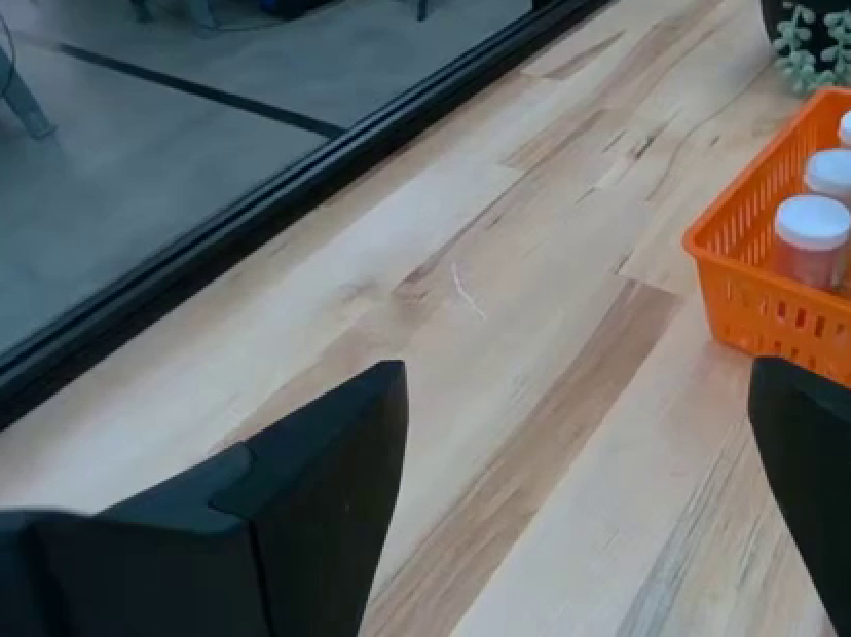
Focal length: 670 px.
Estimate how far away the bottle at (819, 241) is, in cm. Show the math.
Real size ≈ 2.5 cm
Edge pixels: (776, 231), (844, 247)
Size in the image = √((844 − 776)² + (247 − 231)²) = 70 px
Depth = focal length × real size / size in the image = 670 × 2.5 / 70 = 23.9 cm
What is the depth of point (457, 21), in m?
3.00
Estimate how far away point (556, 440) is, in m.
0.26
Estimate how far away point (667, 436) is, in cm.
25.6
